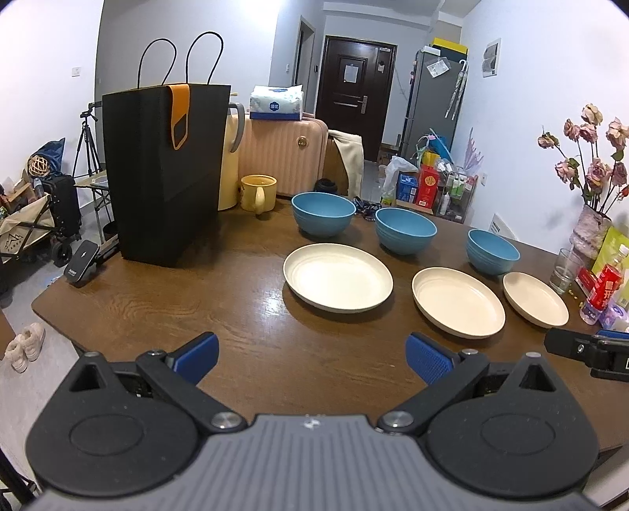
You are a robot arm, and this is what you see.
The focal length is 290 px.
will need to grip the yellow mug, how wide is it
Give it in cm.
9.1
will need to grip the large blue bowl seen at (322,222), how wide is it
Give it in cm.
12.9
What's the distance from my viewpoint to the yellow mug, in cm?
71.5
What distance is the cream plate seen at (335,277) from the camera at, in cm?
54.6
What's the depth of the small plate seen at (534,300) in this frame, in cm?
55.7
